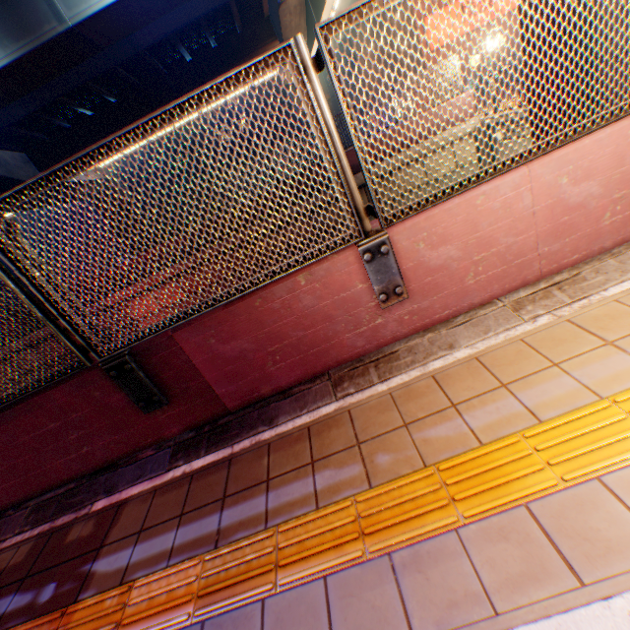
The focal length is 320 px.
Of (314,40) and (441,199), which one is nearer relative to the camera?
(441,199)

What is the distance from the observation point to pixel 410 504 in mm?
1688

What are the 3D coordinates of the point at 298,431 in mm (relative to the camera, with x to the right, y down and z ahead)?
(-128, 918, 2479)

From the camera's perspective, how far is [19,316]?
13.2 m

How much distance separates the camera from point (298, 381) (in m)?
2.91

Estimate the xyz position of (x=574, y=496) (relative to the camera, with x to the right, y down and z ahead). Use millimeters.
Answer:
(1176, 824, 1429)

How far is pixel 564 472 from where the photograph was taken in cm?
152

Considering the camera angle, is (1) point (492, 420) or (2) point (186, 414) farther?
(2) point (186, 414)

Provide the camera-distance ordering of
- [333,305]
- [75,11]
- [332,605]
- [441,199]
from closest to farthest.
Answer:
[332,605]
[441,199]
[333,305]
[75,11]

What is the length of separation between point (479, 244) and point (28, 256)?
10.9 feet

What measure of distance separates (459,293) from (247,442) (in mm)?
2181

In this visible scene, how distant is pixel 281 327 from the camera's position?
2.65m

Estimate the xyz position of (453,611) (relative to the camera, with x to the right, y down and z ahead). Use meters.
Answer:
(0.56, 1.21, 1.28)

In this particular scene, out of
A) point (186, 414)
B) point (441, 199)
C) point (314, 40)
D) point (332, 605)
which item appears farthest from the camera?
point (314, 40)

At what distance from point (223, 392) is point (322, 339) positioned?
1034mm

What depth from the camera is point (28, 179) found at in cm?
1964

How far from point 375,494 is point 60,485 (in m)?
3.27

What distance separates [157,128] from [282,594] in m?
2.62

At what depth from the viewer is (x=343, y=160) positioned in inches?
84.0

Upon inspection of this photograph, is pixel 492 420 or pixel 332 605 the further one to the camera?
pixel 492 420

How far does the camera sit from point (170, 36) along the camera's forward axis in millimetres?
16219

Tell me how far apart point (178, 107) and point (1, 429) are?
316 centimetres

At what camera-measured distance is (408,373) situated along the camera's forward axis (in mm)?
2508
